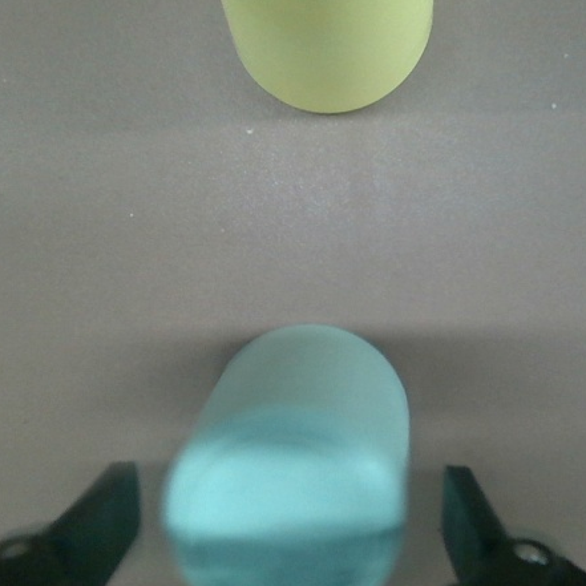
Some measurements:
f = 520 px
> How far is the yellow cup seen at (324, 39) from the fingertips, broken down into sideways, up-down and forward-back, in m? Just the number. Count right and down and forward as positive.
[+0.009, -0.132, -0.005]
